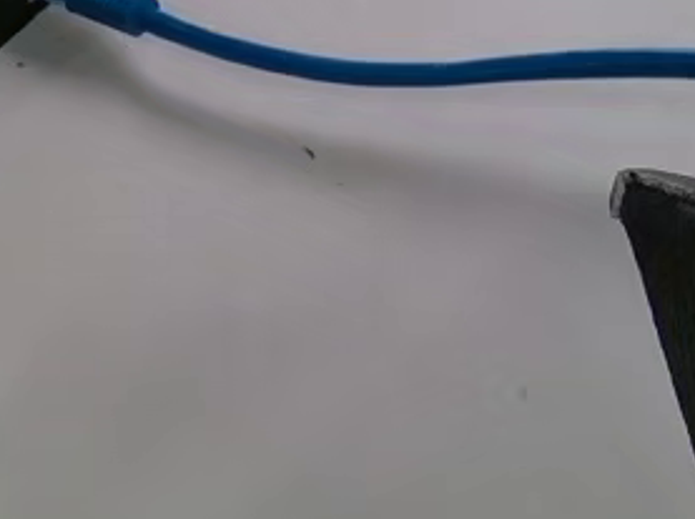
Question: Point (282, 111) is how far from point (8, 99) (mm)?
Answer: 61mm

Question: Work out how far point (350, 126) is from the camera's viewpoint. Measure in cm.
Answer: 19.1cm

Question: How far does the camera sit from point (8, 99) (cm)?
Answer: 20.4cm

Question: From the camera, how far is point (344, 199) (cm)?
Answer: 18.1cm

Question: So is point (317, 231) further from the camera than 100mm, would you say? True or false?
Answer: true

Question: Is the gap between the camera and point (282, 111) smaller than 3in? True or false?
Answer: false

